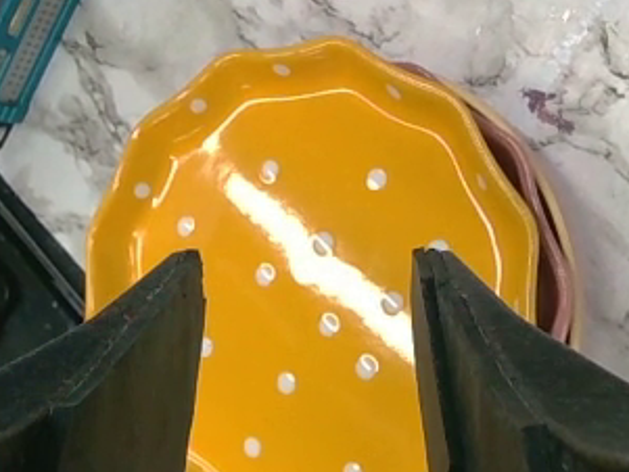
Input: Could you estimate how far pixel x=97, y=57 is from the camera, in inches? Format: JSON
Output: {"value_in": 17.9}
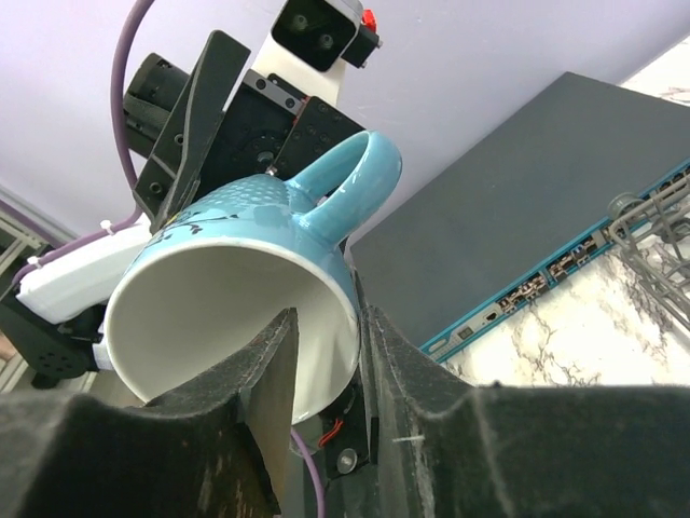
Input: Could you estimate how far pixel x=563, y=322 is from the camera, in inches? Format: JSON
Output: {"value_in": 17.8}
